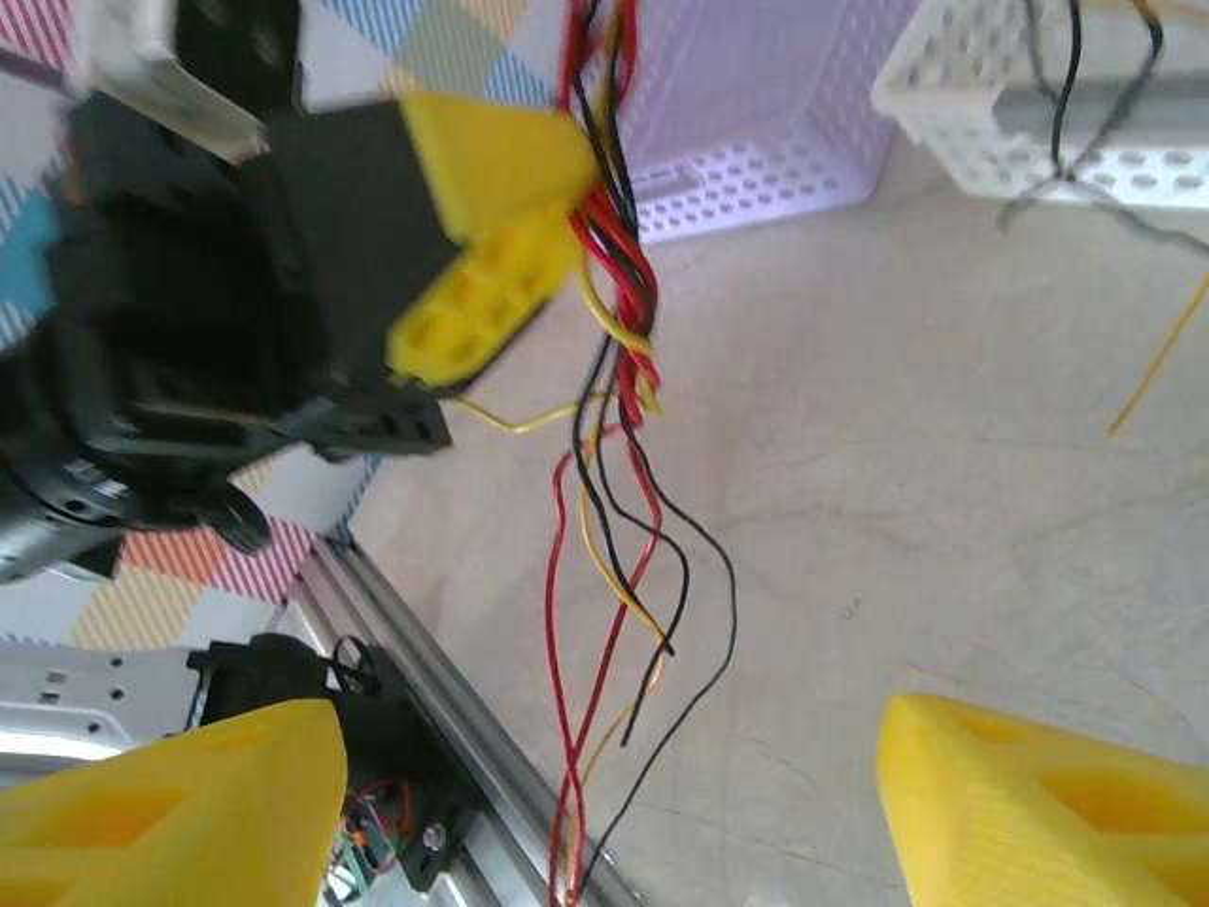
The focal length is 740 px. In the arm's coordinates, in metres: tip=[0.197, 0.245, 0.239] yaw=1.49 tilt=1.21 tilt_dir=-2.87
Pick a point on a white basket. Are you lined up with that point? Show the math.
White basket: pixel (964, 48)
Going straight down, the gripper lands at: (1096, 879)
Offset right in the picture ≈ 0.075 m, after correcting for the viewing angle (in raw pixels, the point is left of the landing spot)
Offset up in the picture ≈ 0.321 m
Picture right, in the arm's axes = (cos(yaw), sin(yaw)) = (cos(1.49), sin(1.49)) = (0.081, 0.997)
Picture up, in the arm's axes = (-sin(yaw), cos(yaw)) = (-0.997, 0.081)
Move = offset right * picture right + offset up * picture up = 0.075 * (0.081, 0.997) + 0.321 * (-0.997, 0.081) = (-0.314, 0.101) m
Goal = tip + move = (0.197, 0.245) + (-0.314, 0.101) = (-0.117, 0.346) m
Distance to move = sqrt((-0.314)^2 + 0.101^2) = 0.330 m
Lined up (within 0.02 m)? 0.330 >= 0.02, so no
